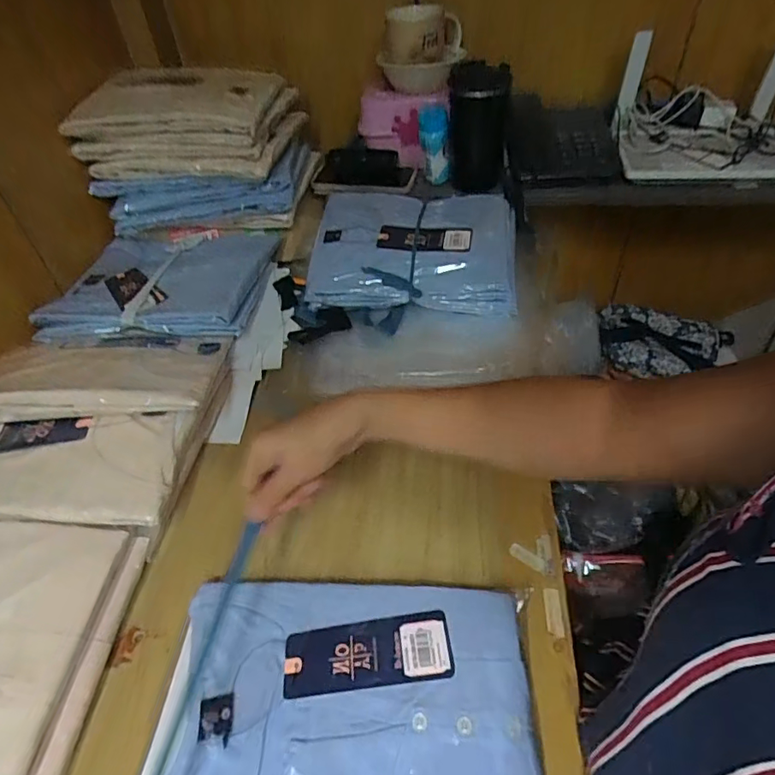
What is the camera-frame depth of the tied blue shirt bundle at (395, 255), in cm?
69.5
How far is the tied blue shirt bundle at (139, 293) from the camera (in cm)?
68.7
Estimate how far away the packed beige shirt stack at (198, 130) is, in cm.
73.0
